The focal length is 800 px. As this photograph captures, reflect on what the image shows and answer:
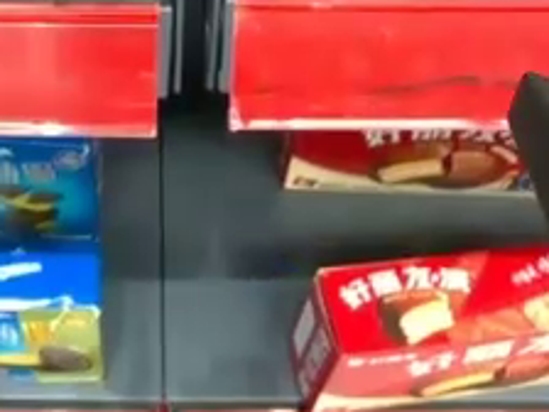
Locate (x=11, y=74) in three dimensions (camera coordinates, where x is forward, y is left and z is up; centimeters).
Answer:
(23.1, 7.9, 3.9)

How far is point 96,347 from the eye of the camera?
51.4 centimetres

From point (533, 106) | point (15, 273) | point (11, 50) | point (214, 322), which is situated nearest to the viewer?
point (533, 106)

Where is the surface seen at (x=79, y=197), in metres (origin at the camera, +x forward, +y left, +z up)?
(0.554, 0.138, 0.006)

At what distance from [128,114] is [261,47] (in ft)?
0.152

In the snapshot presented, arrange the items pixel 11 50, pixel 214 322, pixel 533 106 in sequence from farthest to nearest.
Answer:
pixel 214 322 → pixel 11 50 → pixel 533 106

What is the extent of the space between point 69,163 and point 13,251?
7.8 cm

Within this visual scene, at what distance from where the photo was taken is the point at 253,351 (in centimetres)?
59.5

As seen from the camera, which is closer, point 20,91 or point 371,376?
point 20,91

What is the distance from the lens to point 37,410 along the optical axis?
552mm

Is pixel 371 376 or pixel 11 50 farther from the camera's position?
pixel 371 376

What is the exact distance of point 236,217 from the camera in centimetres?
64.2

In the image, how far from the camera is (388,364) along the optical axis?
508 millimetres

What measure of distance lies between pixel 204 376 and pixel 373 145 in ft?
0.690

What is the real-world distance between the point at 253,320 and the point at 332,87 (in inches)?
15.13

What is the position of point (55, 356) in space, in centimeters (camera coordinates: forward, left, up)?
(52.1, 14.4, -9.8)

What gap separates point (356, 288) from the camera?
51.0 centimetres

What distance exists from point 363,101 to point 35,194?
35.7 centimetres

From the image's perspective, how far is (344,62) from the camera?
238 mm

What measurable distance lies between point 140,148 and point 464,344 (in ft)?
0.968

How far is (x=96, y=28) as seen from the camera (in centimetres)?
22.9

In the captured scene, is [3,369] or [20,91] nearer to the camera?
[20,91]

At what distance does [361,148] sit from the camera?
0.623 m
